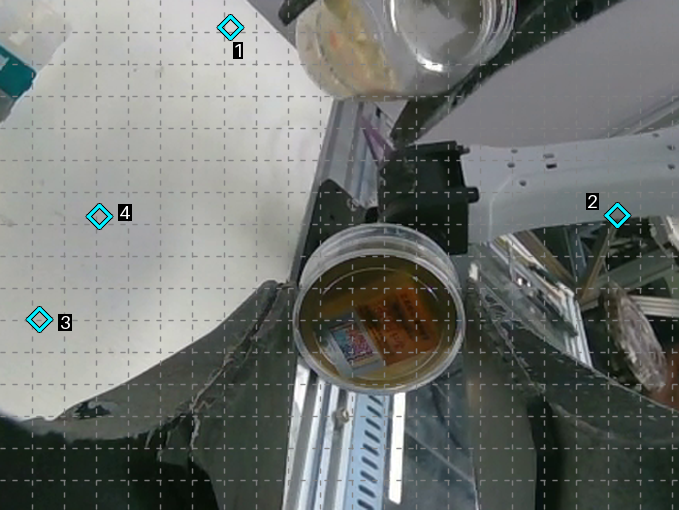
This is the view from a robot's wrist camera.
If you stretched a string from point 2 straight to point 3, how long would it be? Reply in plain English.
approx 38.7 cm
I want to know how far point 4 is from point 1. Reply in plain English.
That's roughly 29.2 cm.
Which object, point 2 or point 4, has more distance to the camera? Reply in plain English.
Farther: point 2
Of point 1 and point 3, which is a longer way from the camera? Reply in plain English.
That would be point 1.
